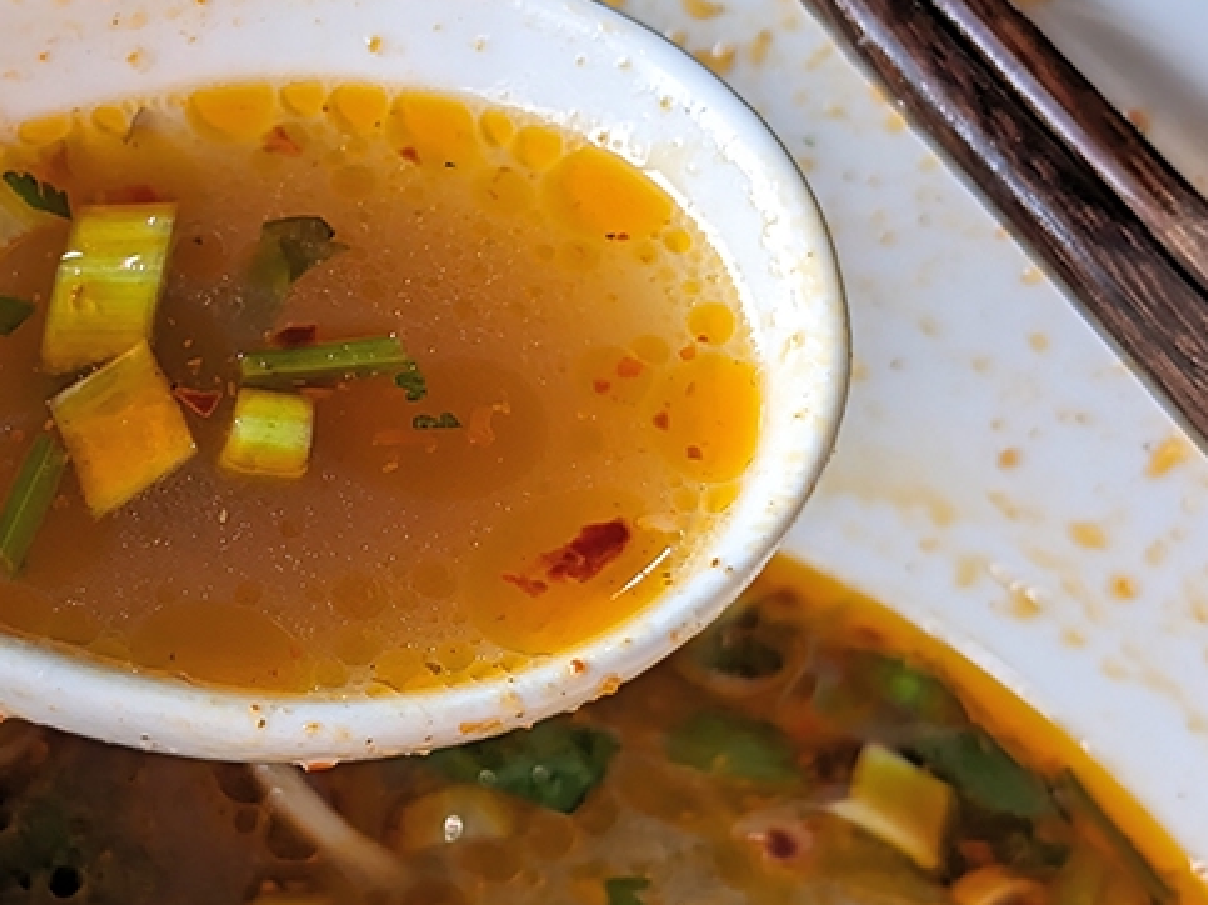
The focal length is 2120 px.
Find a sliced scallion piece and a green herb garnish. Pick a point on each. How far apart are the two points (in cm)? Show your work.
Sliced scallion piece: pixel (326, 363), depth ≈ 10.1 cm
Green herb garnish: pixel (536, 763), depth ≈ 12.8 cm
Difference across the image ≈ 2.7 cm
Depth difference = 12.8 − 10.1 = 2.7 cm
Straight-line distance = √(difference across the image² + depth difference²) = √(2.7² + 2.7²) = 3.8 cm
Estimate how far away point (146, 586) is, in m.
0.098
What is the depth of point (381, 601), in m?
0.097
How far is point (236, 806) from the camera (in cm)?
12.7
